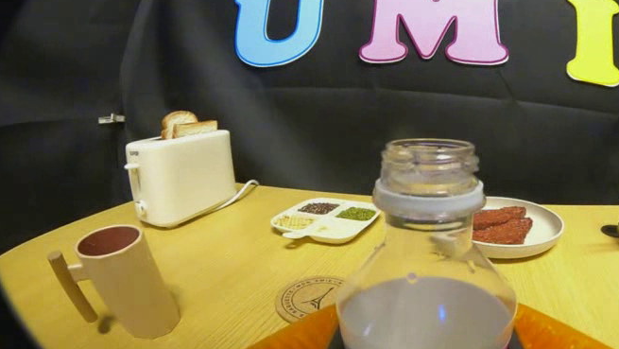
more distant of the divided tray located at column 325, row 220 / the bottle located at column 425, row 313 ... the divided tray
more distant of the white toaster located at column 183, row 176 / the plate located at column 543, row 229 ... the white toaster
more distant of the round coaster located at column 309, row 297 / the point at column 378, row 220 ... the point at column 378, row 220
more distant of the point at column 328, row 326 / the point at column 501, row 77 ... the point at column 501, row 77
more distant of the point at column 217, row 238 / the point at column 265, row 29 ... the point at column 265, row 29
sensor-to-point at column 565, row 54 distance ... 0.467 m
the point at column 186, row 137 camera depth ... 0.539 m
